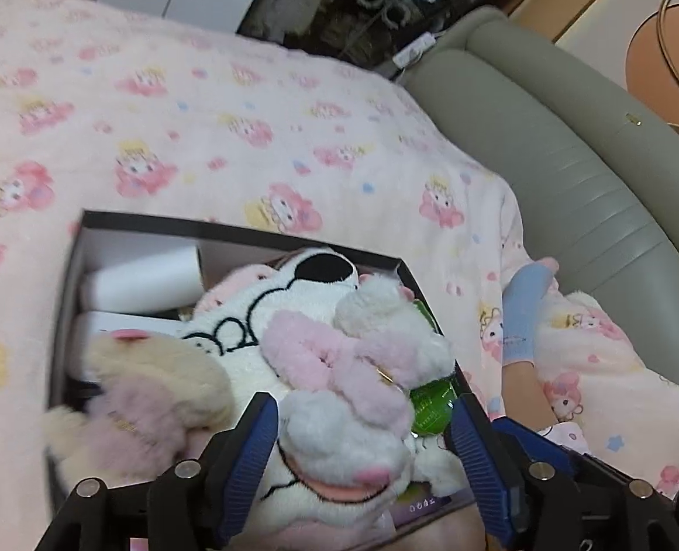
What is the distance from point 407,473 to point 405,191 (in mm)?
392

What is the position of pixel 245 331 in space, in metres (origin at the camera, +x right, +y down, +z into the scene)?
(-0.054, 0.031, 0.200)

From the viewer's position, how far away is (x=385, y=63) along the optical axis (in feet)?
5.843

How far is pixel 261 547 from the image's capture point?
5.90 inches

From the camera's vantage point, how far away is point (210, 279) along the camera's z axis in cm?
29.0

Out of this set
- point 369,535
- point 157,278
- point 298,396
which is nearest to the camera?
point 298,396

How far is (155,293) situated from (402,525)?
0.255 meters

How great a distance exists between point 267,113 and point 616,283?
2.394 feet

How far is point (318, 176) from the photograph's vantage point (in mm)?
505

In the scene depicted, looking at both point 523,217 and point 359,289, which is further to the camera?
point 523,217

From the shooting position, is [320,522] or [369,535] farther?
[369,535]

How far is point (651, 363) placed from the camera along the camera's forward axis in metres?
0.462

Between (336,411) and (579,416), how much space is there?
366mm

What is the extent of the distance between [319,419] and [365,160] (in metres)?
0.463

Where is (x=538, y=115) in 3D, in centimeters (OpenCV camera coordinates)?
(52.2, -44.5, 79.2)

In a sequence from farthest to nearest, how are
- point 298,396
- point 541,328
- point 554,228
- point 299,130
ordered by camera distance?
1. point 554,228
2. point 299,130
3. point 541,328
4. point 298,396

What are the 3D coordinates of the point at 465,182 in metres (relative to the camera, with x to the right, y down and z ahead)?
(0.213, -0.163, 0.577)

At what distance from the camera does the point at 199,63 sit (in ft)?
1.821

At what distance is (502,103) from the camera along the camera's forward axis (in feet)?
2.824

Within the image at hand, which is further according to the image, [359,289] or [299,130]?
[299,130]

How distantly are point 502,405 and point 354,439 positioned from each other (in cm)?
28.2

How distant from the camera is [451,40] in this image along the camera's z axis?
3.487 feet

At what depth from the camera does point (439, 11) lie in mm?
1534
